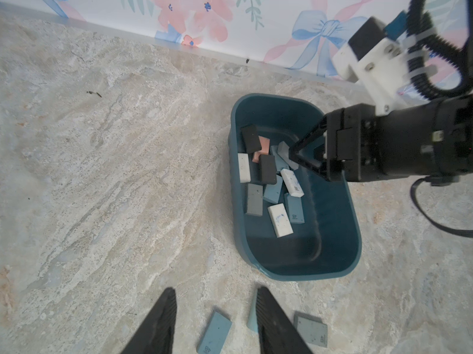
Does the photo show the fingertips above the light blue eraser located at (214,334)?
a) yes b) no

a

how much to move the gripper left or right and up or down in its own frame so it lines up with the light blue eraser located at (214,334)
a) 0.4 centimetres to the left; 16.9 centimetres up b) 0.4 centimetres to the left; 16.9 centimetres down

b

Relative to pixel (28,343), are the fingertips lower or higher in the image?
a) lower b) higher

b

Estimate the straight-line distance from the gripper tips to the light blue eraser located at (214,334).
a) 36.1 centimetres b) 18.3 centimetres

b

